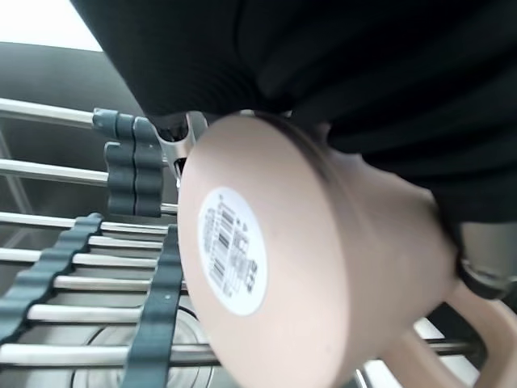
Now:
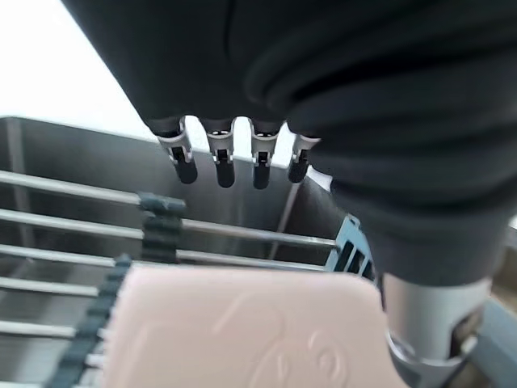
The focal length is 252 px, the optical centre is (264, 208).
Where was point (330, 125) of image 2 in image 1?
on the gripper
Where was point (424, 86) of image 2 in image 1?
on the gripper
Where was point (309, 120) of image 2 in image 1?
on the gripper
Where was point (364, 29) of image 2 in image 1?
on the gripper
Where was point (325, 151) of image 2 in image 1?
on the gripper
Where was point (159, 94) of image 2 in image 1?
on the gripper
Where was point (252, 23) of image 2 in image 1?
on the gripper
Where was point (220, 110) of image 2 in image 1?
on the gripper
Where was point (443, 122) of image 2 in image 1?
on the gripper
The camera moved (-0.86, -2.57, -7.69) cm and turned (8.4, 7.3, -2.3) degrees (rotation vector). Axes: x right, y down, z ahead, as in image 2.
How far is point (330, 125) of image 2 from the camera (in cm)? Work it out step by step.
In image 1: it moves with the camera, so can't triangulate
Estimated depth ≈ 6.5 cm
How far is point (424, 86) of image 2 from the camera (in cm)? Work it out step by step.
In image 1: it moves with the camera, so can't triangulate
Estimated depth ≈ 5.1 cm
